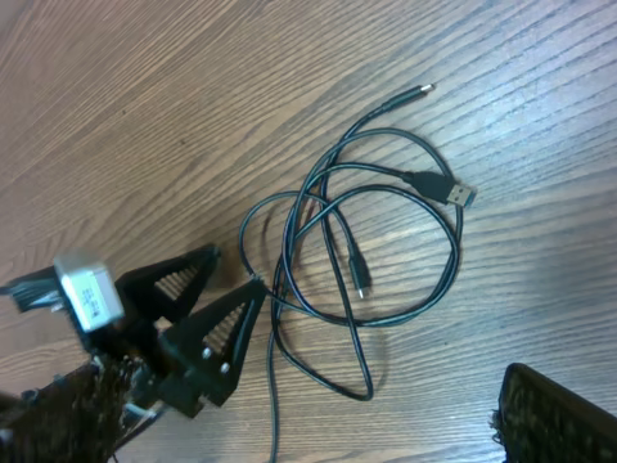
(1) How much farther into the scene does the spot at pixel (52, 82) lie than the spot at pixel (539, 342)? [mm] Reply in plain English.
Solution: Roughly 207 millimetres farther from the camera.
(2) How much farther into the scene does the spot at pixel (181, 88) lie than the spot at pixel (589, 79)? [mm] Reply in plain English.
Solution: Roughly 148 millimetres farther from the camera.
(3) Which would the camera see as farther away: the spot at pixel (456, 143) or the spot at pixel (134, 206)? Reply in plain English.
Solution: The more distant is the spot at pixel (134, 206).
